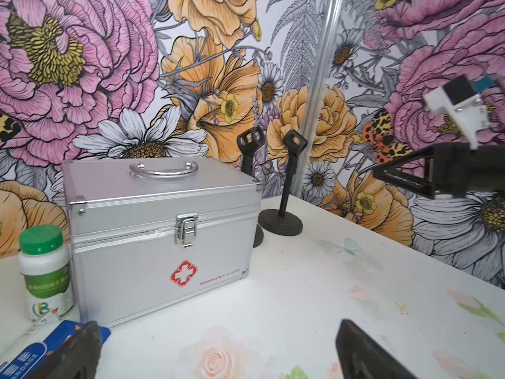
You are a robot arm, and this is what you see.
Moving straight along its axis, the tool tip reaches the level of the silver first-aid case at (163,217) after 180 mm.
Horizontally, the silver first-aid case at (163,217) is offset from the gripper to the left.
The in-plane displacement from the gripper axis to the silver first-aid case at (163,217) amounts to 68 mm to the left and 56 mm down.
